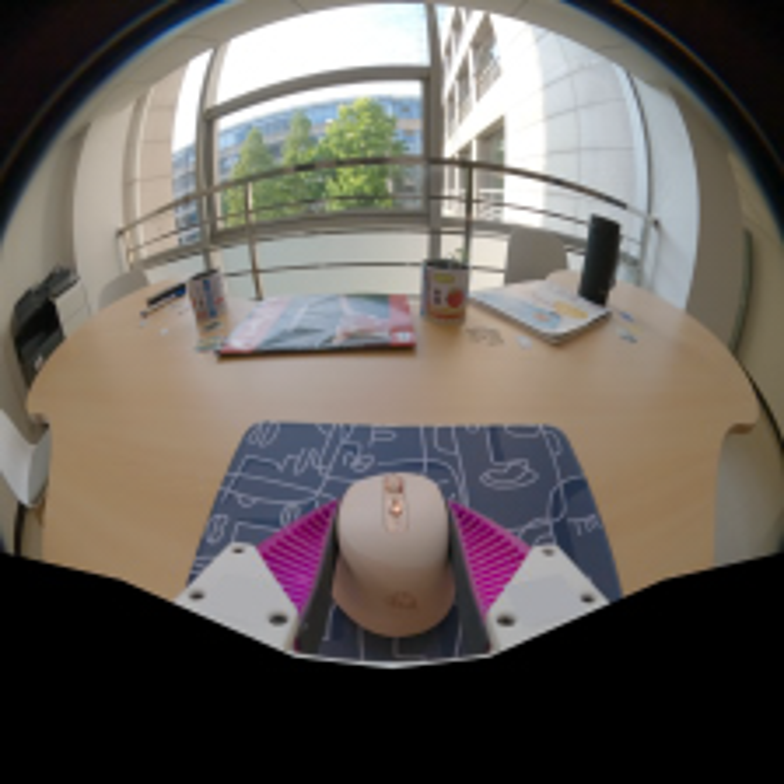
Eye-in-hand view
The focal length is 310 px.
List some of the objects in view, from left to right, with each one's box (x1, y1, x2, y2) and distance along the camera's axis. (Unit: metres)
- dark blue mouse pad: [189, 420, 620, 662]; 0.223 m
- printed mug: [189, 270, 228, 322]; 0.488 m
- open magazine: [217, 294, 416, 357]; 0.457 m
- printed mug: [420, 259, 469, 322]; 0.421 m
- open magazine: [469, 280, 609, 343]; 0.482 m
- white chair: [504, 228, 567, 284]; 1.206 m
- black rectangular speaker: [578, 214, 620, 304]; 0.491 m

